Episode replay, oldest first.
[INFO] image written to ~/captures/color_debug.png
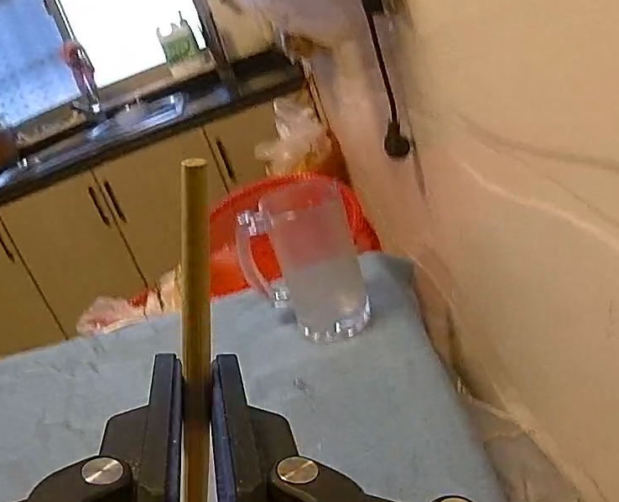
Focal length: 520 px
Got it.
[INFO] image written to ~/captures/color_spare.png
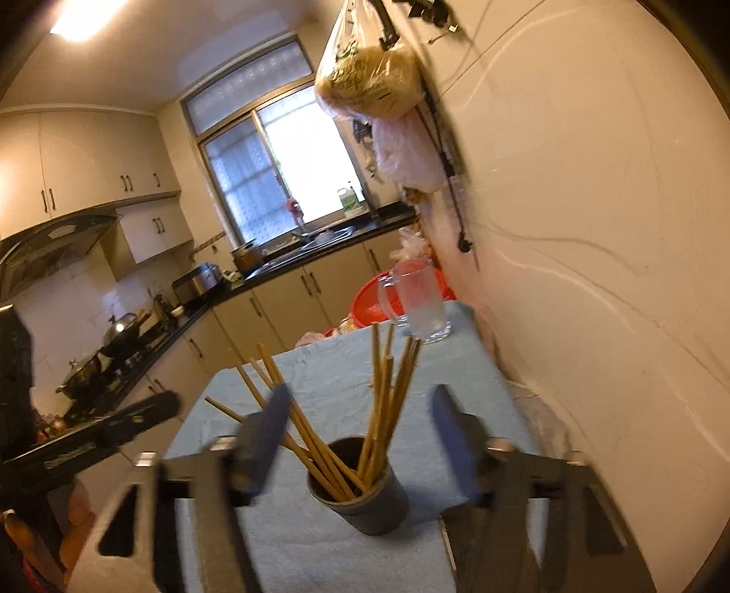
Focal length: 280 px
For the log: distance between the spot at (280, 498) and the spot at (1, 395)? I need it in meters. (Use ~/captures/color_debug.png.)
Just about 0.639 m.
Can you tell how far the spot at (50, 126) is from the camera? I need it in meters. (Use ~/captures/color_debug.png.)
Roughly 1.911 m from the viewpoint.
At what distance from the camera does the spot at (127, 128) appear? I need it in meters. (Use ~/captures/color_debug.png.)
1.546 m or so.
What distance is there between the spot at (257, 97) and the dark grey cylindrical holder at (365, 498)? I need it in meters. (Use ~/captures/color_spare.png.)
The distance is about 2.572 m.
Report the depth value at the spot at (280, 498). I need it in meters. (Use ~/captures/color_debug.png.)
0.078 m.
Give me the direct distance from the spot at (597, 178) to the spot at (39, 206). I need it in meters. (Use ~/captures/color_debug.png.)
~1.564 m
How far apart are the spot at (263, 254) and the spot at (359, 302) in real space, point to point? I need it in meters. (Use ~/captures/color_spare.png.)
The distance is about 1.424 m.
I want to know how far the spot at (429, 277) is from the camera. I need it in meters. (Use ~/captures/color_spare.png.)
Close to 0.488 m.
